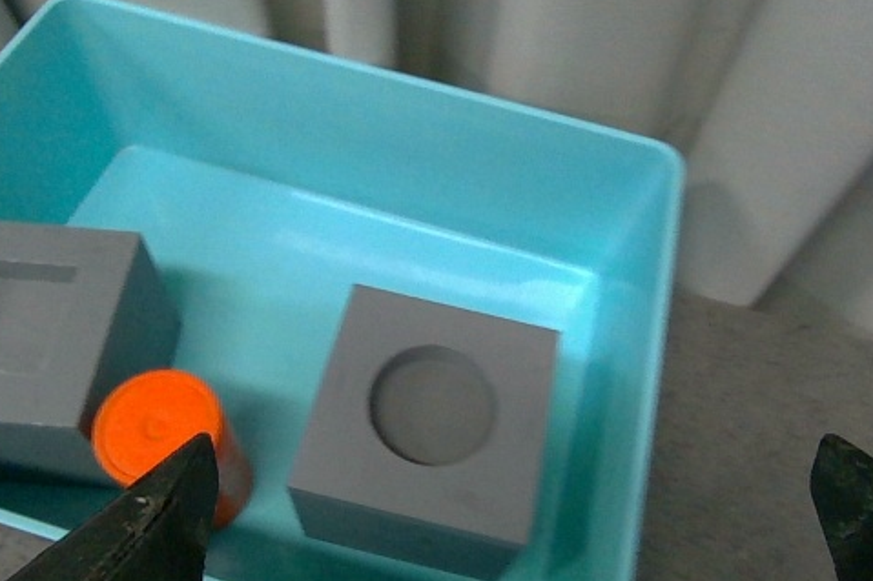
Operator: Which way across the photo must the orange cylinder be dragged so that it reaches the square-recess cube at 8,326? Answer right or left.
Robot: left
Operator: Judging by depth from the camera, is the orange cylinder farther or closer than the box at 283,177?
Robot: closer
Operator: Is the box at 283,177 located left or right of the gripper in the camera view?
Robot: left
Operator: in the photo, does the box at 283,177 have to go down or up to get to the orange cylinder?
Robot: down
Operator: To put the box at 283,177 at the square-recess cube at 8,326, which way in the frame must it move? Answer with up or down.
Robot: down
